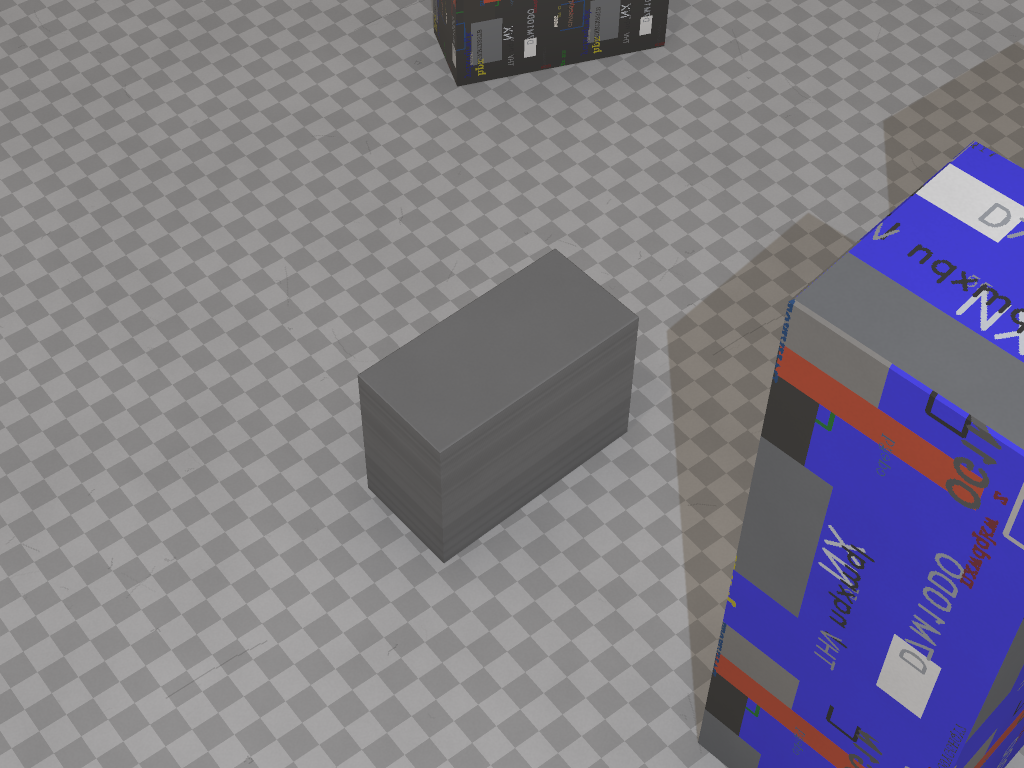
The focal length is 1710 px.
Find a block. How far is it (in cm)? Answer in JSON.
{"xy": [497, 402], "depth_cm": 53.1}
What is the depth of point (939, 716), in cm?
41.9
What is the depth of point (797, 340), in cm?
37.3
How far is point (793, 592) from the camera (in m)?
0.435
